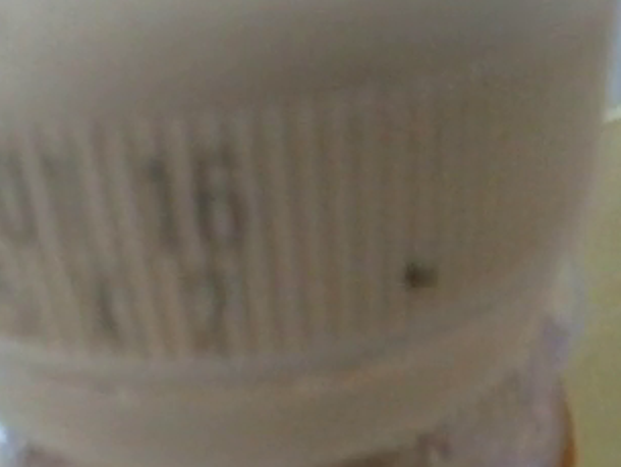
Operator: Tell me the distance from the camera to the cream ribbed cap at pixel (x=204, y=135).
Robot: Around 2.1in
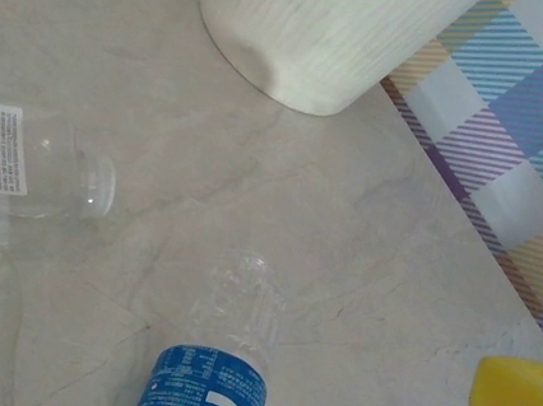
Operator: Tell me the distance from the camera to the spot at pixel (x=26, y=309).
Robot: Around 10.4in
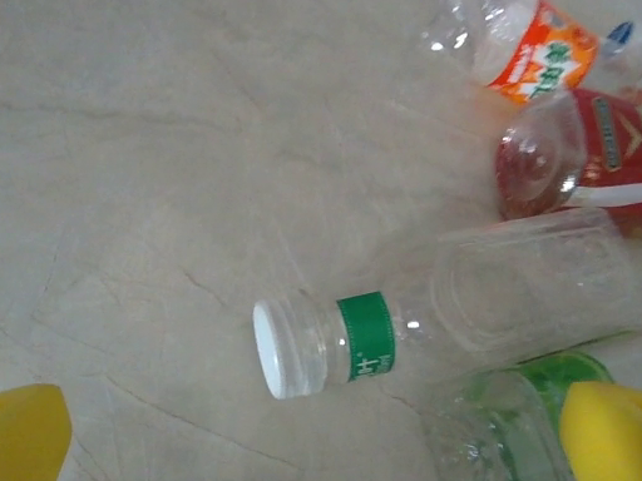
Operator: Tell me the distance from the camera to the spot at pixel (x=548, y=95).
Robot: Around 9.7in
